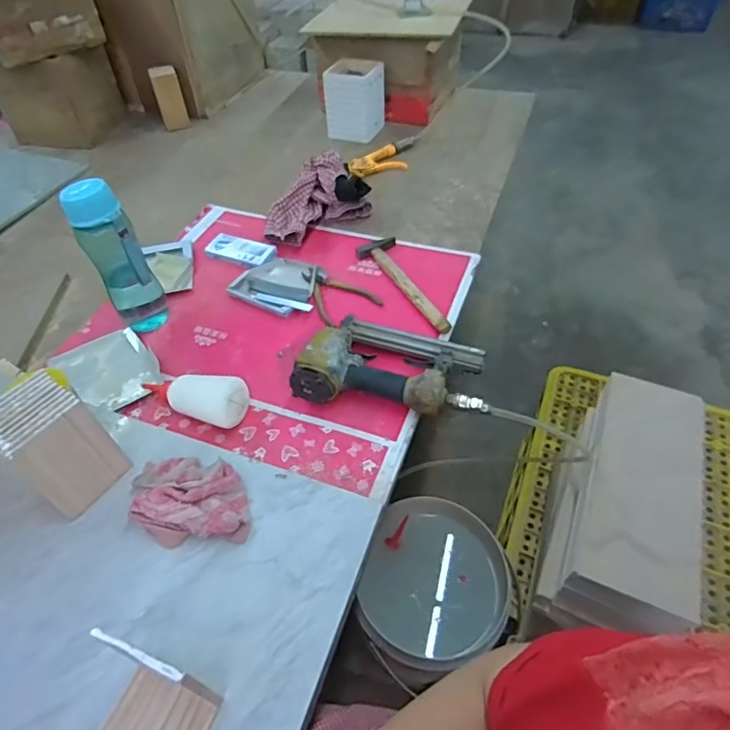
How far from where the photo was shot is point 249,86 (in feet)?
4.729

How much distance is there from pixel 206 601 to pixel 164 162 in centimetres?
98.8

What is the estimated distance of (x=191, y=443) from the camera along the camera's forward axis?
2.093 feet

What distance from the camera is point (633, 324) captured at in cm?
175.3

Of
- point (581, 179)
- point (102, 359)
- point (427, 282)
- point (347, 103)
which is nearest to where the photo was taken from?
point (102, 359)

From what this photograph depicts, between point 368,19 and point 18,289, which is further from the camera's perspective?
point 368,19

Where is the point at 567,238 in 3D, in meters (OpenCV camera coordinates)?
(0.831, -0.522, 2.084)

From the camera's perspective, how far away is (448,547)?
895 mm

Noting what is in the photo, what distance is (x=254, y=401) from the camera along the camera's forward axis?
687 millimetres

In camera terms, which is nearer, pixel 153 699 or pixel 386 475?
pixel 153 699

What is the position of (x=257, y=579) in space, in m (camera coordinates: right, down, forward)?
(-0.112, 0.222, 0.529)

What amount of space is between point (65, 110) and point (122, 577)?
1098 mm

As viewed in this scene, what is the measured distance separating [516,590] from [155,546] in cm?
60.3

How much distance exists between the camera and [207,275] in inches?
34.58

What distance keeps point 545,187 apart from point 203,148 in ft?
5.322

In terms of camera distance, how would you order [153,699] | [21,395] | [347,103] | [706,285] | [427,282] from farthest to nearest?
1. [706,285]
2. [347,103]
3. [427,282]
4. [21,395]
5. [153,699]

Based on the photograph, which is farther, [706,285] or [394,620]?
[706,285]

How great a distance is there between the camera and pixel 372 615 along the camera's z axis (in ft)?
2.890

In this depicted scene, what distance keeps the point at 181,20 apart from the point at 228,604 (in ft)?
4.144

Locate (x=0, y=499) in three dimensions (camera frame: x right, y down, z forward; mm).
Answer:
(-440, 162, 605)

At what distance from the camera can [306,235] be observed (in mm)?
942

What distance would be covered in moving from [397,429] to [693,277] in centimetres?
173.5

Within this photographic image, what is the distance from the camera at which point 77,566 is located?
0.536m
